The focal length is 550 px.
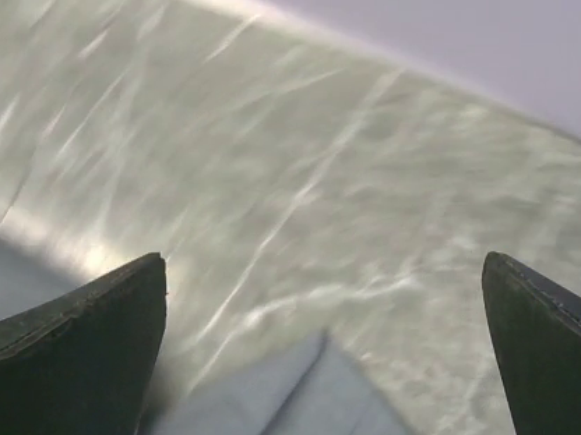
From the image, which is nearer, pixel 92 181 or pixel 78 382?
pixel 78 382

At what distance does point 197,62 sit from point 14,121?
17.0 cm

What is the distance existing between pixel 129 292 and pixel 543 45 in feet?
1.353

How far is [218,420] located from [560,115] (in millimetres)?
410

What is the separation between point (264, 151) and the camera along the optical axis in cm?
51.4

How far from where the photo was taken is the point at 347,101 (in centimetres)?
52.8

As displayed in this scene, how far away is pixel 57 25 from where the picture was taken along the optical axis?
0.529 meters

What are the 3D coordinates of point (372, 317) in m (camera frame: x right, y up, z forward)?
(0.073, -0.088, 0.486)

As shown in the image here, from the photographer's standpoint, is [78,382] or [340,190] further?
[340,190]

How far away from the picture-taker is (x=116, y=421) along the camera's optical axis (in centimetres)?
12.2

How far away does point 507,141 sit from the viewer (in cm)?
52.7

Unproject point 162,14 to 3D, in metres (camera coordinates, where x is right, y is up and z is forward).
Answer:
(-0.123, 0.197, 0.537)

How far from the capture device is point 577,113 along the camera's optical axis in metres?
0.490

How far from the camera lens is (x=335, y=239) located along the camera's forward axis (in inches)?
19.68

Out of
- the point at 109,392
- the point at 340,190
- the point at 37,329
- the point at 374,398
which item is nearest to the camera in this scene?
the point at 37,329

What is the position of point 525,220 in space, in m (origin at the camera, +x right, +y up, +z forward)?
(0.226, -0.004, 0.510)

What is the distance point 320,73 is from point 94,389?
0.461m

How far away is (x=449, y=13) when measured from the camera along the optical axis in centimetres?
43.6

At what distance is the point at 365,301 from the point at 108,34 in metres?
0.347

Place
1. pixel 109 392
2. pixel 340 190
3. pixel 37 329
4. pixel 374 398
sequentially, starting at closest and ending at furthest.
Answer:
pixel 37 329 → pixel 109 392 → pixel 374 398 → pixel 340 190

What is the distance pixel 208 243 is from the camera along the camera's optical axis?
19.45 inches

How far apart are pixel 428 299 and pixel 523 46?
0.767 feet

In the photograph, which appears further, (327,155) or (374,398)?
(327,155)
